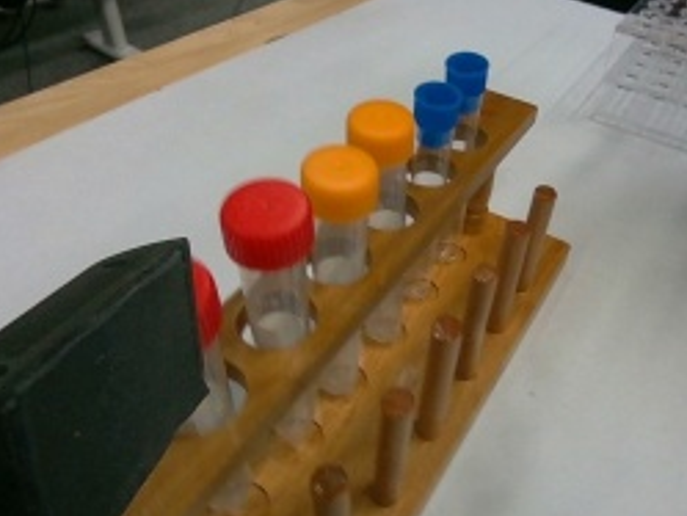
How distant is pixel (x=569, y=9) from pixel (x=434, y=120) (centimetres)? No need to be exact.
48 centimetres.

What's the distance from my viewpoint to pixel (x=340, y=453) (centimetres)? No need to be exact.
22 centimetres.

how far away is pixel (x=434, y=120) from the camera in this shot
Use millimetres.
199 millimetres.

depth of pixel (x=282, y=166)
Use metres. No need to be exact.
0.38 metres.

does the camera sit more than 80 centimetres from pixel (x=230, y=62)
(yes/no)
No.

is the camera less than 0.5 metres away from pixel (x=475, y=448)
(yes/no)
Yes.

